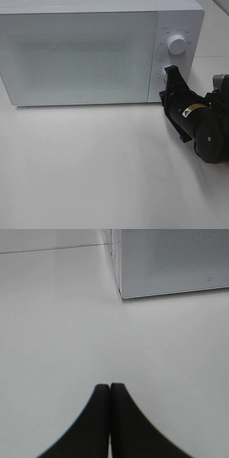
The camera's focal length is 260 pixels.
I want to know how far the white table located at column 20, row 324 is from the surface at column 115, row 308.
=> The white table located at column 20, row 324 and the surface at column 115, row 308 sit about 19 cm from each other.
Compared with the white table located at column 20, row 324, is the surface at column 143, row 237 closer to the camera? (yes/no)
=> yes
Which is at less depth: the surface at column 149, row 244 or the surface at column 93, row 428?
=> Between the surface at column 149, row 244 and the surface at column 93, row 428, the one closer to the camera is the surface at column 93, row 428.
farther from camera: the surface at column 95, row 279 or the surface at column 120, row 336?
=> As for the surface at column 95, row 279 and the surface at column 120, row 336, the farther away is the surface at column 95, row 279.
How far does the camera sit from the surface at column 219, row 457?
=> The depth of the surface at column 219, row 457 is 35 cm.
